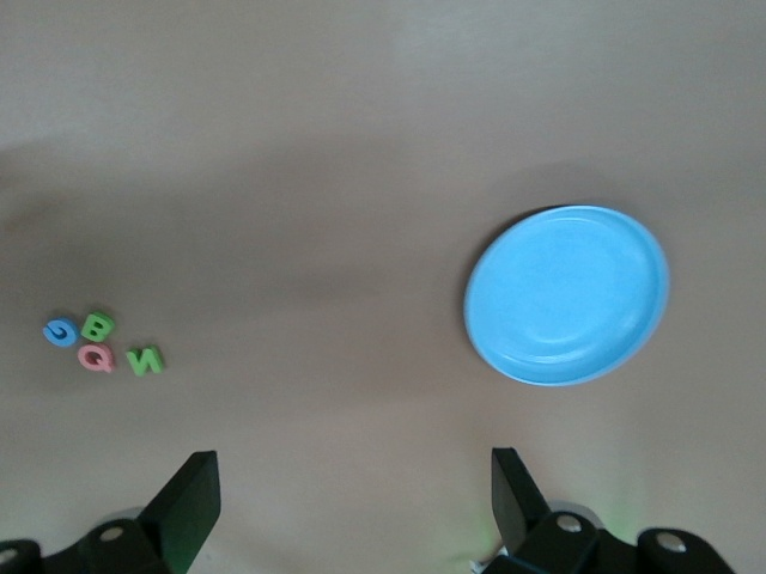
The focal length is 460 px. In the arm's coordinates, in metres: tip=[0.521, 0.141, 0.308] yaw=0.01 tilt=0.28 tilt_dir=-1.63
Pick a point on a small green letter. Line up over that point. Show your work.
Small green letter: pixel (141, 359)
Spot straight below the gripper: (376, 225)
Offset right in the picture: about -0.259 m
Offset up in the picture: about -0.143 m
Picture right, in the arm's axes = (cos(yaw), sin(yaw)) = (cos(0.01), sin(0.01)) = (1.000, 0.010)
Picture up, in the arm's axes = (-sin(yaw), cos(yaw)) = (-0.010, 1.000)
Move = offset right * picture right + offset up * picture up = -0.259 * (1.000, 0.010) + (-0.143) * (-0.010, 1.000) = (-0.258, -0.146) m
Goal = tip + move = (0.521, 0.141) + (-0.258, -0.146) = (0.263, -0.005) m
Length of the move = sqrt((-0.258)^2 + (-0.146)^2) = 0.296 m
Lined up before the move (within 0.02 m)? 0.296 >= 0.02, so no
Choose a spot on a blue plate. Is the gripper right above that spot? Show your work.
Blue plate: pixel (567, 292)
Spot straight below the gripper: (376, 225)
Offset right in the picture: about 0.196 m
Offset up in the picture: about -0.074 m
Picture right, in the arm's axes = (cos(yaw), sin(yaw)) = (cos(0.01), sin(0.01)) = (1.000, 0.010)
Picture up, in the arm's axes = (-sin(yaw), cos(yaw)) = (-0.010, 1.000)
Move = offset right * picture right + offset up * picture up = 0.196 * (1.000, 0.010) + (-0.074) * (-0.010, 1.000) = (0.197, -0.072) m
Goal = tip + move = (0.521, 0.141) + (0.197, -0.072) = (0.718, 0.069) m
Length of the move = sqrt(0.197^2 + (-0.072)^2) = 0.210 m
Lined up (within 0.02 m)? 0.210 >= 0.02, so no
